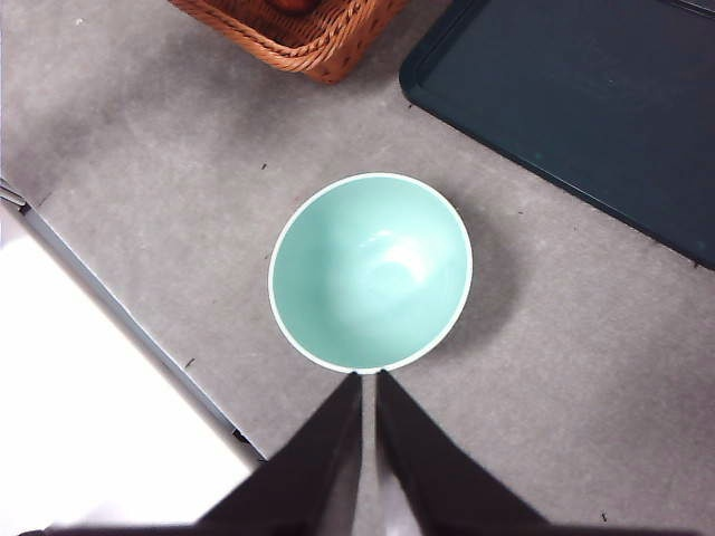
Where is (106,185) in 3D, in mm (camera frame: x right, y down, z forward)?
(-222, -69, 433)

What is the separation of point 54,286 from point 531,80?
401mm

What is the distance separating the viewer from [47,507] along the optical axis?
1.142ft

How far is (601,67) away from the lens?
1.121 ft

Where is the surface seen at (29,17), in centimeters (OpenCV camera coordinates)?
(-36.6, -27.1, 54.4)

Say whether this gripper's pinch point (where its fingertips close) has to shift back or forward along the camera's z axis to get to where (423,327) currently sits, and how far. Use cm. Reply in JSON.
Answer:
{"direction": "forward", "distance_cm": 18.9}

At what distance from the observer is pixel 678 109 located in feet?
1.043

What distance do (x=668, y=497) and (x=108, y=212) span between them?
43.7 cm

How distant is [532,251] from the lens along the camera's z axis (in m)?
0.319

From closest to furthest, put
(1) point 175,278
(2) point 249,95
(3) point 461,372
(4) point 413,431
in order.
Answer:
(4) point 413,431 → (3) point 461,372 → (1) point 175,278 → (2) point 249,95

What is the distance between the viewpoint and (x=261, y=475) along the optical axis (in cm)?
7.8

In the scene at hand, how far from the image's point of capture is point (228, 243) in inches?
15.03

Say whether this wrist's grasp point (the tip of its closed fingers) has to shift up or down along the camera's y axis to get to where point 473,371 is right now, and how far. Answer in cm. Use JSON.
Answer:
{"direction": "down", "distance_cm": 3.4}

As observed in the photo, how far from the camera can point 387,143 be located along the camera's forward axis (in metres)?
0.373

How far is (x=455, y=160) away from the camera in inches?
13.91

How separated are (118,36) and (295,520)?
54.9cm

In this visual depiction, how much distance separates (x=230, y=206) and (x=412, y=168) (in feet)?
0.474

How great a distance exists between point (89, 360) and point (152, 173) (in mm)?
157

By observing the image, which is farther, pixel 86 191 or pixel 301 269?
pixel 86 191

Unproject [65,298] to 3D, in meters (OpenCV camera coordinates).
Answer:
(-0.241, 0.026, 0.406)

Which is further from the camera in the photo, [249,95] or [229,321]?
[249,95]

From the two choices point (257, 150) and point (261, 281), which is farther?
point (257, 150)

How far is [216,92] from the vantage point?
1.423 feet

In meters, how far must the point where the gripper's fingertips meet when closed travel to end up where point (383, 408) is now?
0.023

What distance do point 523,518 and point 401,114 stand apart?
1.128ft

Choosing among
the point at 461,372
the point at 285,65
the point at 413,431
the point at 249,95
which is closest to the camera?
the point at 413,431

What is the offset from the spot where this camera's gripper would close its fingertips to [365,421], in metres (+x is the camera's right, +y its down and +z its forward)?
(-0.001, 0.066, 0.188)
